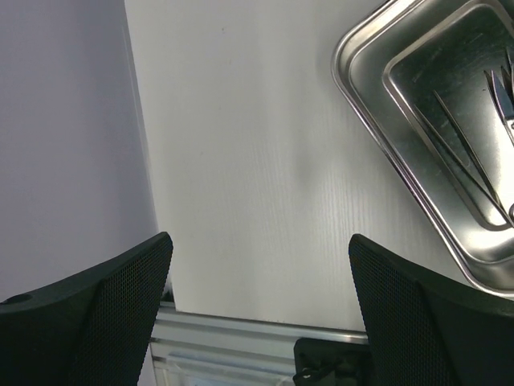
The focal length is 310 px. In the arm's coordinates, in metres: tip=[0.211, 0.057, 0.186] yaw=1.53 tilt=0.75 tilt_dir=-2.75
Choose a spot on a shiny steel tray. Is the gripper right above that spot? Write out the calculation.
Shiny steel tray: at (413, 67)
Spot straight below the gripper: (326, 183)
Gap right in the image: about 0.069 m
Gap up in the image: about 0.103 m
Image right, in the arm's axes = (cos(yaw), sin(yaw)) = (cos(1.53), sin(1.53)) = (0.041, 0.999)
Image up, in the arm's axes = (-sin(yaw), cos(yaw)) = (-0.999, 0.041)
Move = gap right * image right + gap up * image up = 0.069 * (0.041, 0.999) + 0.103 * (-0.999, 0.041) = (-0.100, 0.073) m
Target = tip + move = (0.211, 0.057) + (-0.100, 0.073) = (0.111, 0.130) m
Length of the move = sqrt((-0.100)^2 + 0.073^2) = 0.124 m
Lined up (within 0.02 m)? 0.124 >= 0.02, so no
